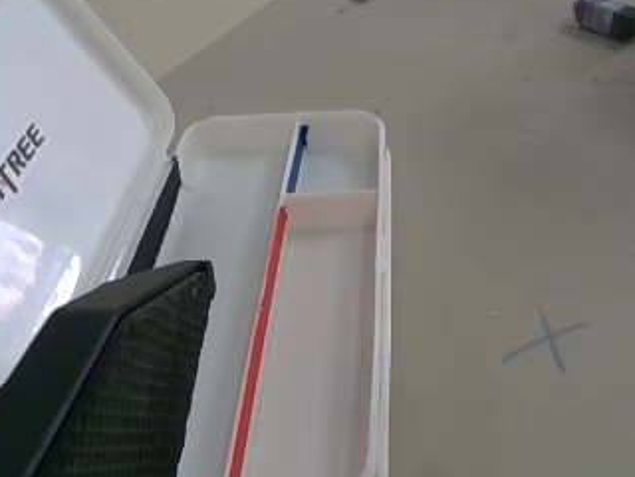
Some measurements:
Tell me which of the faint pencil cross at [548, 338] and the surface at [155, 253] is more distant from the lens.
Answer:
the surface at [155, 253]
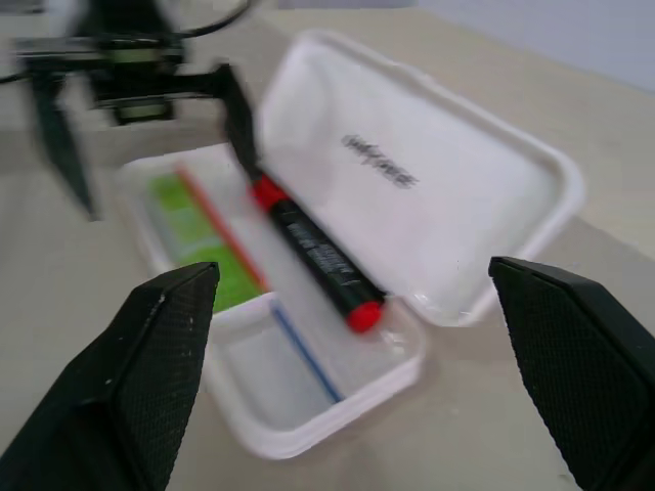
Tell me which of the surface at [547, 218] and the lid at [408, 174] is more distant from the lens.
Answer:
the lid at [408, 174]
